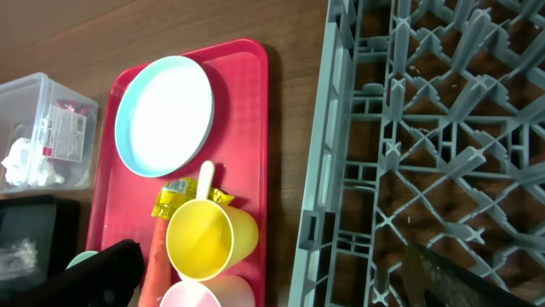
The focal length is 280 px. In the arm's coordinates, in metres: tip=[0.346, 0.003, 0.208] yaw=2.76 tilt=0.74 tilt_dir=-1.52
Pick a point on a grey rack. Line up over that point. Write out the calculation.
Grey rack: at (500, 146)
Spot straight below the gripper: (342, 231)
Gap right in the image ≈ 0.136 m
Gap up in the image ≈ 0.072 m
Image right, in the arm's axes = (cos(yaw), sin(yaw)) = (cos(2.76), sin(2.76)) = (-0.928, 0.372)
Image up, in the arm's axes = (-sin(yaw), cos(yaw)) = (-0.372, -0.928)
Move = gap right × image right + gap up × image up = 0.136 × (-0.928, 0.372) + 0.072 × (-0.372, -0.928) = (-0.153, -0.016) m
Target = tip + move = (0.346, 0.003) + (-0.153, -0.016) = (0.193, -0.013) m
Distance to move = √((-0.153)² + (-0.016)²) = 0.154 m
Already lined up (within 0.02 m)? 0.154 ≥ 0.02, so no
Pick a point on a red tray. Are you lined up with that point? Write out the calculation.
Red tray: at (233, 60)
Spot straight below the gripper: (342, 231)
Gap right in the image ≈ -0.142 m
Gap up in the image ≈ 0.230 m
Image right, in the arm's axes = (cos(yaw), sin(yaw)) = (cos(2.76), sin(2.76)) = (-0.928, 0.372)
Image up, in the arm's axes = (-sin(yaw), cos(yaw)) = (-0.372, -0.928)
Move = gap right × image right + gap up × image up = -0.142 × (-0.928, 0.372) + 0.230 × (-0.372, -0.928) = (0.046, -0.266) m
Target = tip + move = (0.346, 0.003) + (0.046, -0.266) = (0.392, -0.263) m
Distance to move = √(0.046² + (-0.266)²) = 0.270 m
Lined up (within 0.02 m)? 0.270 ≥ 0.02, so no
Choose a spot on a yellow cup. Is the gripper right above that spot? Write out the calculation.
Yellow cup: at (213, 233)
Spot straight below the gripper: (342, 231)
Gap right in the image ≈ -0.152 m
Gap up in the image ≈ -0.006 m
Image right, in the arm's axes = (cos(yaw), sin(yaw)) = (cos(2.76), sin(2.76)) = (-0.928, 0.372)
Image up, in the arm's axes = (-sin(yaw), cos(yaw)) = (-0.372, -0.928)
Move = gap right × image right + gap up × image up = -0.152 × (-0.928, 0.372) + (-0.006) × (-0.372, -0.928) = (0.143, -0.051) m
Target = tip + move = (0.346, 0.003) + (0.143, -0.051) = (0.489, -0.048) m
Distance to move = √(0.143² + (-0.051)²) = 0.152 m
Lined up (within 0.02 m)? 0.152 ≥ 0.02, so no
